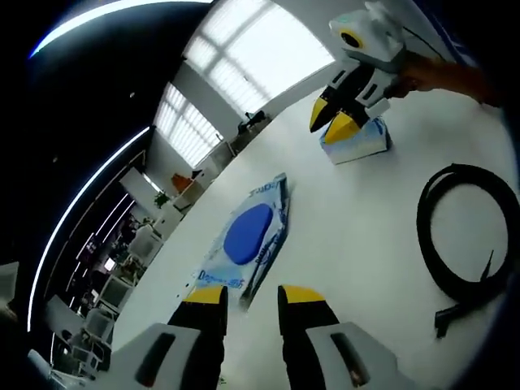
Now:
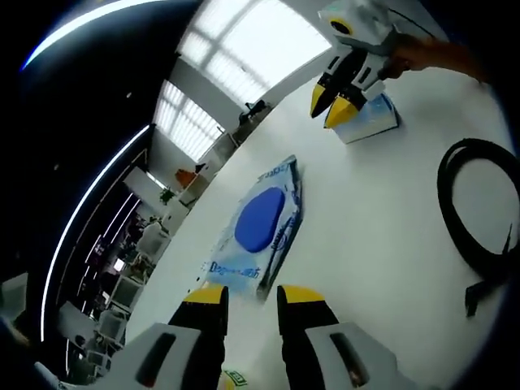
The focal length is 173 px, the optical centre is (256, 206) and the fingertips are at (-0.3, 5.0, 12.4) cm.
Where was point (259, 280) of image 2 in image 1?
[242, 291]
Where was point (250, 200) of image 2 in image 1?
[240, 214]
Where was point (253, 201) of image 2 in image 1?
[242, 215]
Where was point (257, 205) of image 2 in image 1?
[245, 220]
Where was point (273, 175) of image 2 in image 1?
[263, 191]
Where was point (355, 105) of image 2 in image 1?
[357, 122]
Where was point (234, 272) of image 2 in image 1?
[221, 281]
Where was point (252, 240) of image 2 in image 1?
[239, 252]
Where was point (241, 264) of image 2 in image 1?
[228, 274]
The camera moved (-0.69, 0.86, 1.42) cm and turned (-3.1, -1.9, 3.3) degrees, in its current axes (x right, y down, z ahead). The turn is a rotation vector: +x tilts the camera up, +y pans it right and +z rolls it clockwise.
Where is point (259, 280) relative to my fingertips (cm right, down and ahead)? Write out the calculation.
Same point in image 1: (242, 291)
Lens distortion: small
Corrected for the turn = (242, 291) rotated by (3.1, 1.9, -3.3) degrees = (253, 280)
Disparity in x = 253 − 259 = -6 px, too small to triangulate
Estimated depth ≈ 16.8 cm
Right of the camera ≈ 0.3 cm
Down from the camera ≈ 7.7 cm
Offset = (right, down, depth) − fingertips = (0.3, 7.7, 16.8) − (-0.3, 5.0, 12.4) = (0.6, 2.7, 4.4) cm
Between the fingers? no
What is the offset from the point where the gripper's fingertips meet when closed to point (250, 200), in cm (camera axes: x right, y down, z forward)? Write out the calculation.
Same point in image 1: (240, 214)
Lens distortion: small
Corrected for the turn = (240, 214) rotated by (3.1, 1.9, -3.3) degrees = (246, 205)
Disparity in y = 205 − 200 = 5 px, too small to triangulate
Estimated depth ≈ 30.6 cm
Right of the camera = (x − centre x) × depth ÷ focal length = (250 − 256) × 30.6 ÷ 173 = -1.1 cm
Down from the camera = (y − centre y) × depth ÷ focal length = (200 − 206) × 30.6 ÷ 173 = -1.1 cm
Offset = (right, down, depth) − fingertips = (-1.1, -1.1, 30.6) − (-0.3, 5.0, 12.4) = (-0.8, -6.1, 18.2) cm
Between the fingers? no
